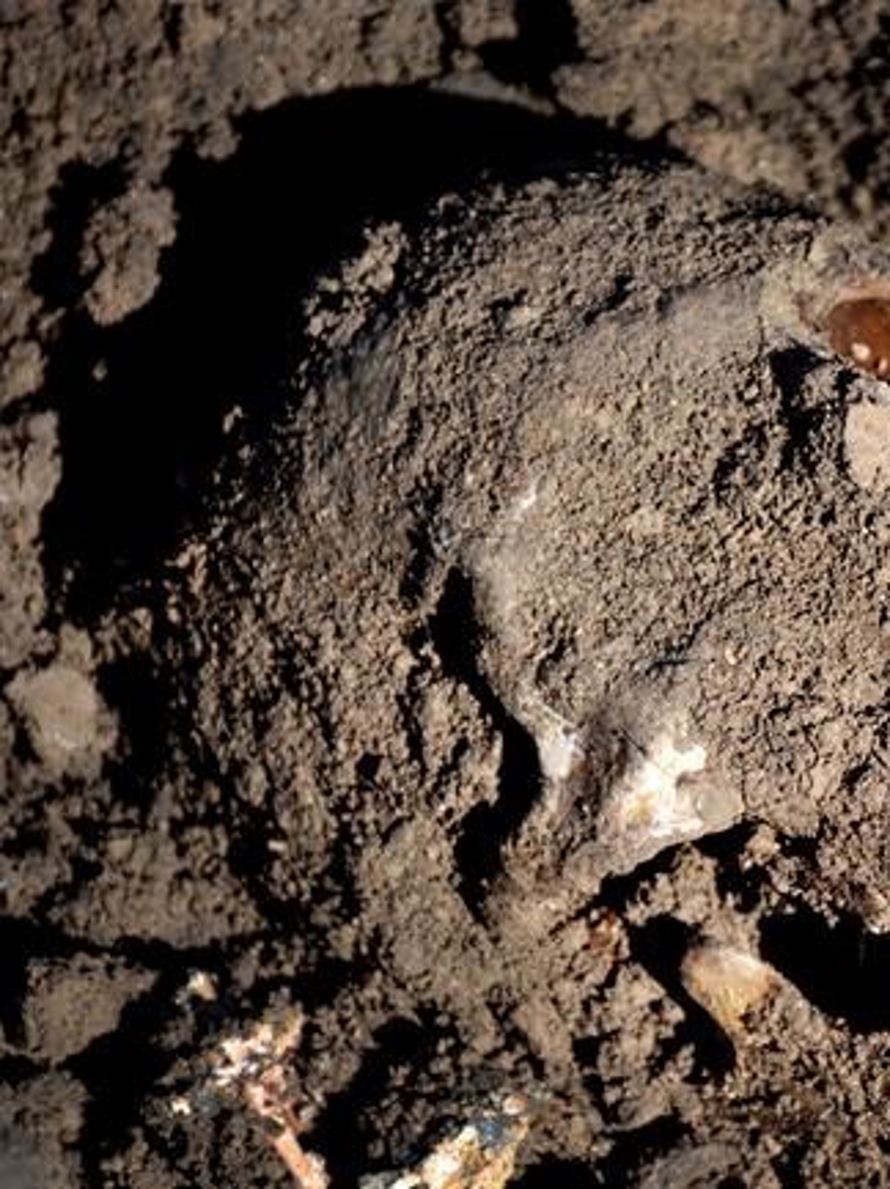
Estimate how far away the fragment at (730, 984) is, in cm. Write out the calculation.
Edge pixels: (686, 950), (764, 1005)
True size ≈ 1.8 cm
Apparent size = √((764 − 686)² + (1005 − 950)²) = 95 px
Focal length ≈ 10410 px
Depth = focal length × true size / apparent size = 10410 × 1.8 / 95 = 197.2 cm
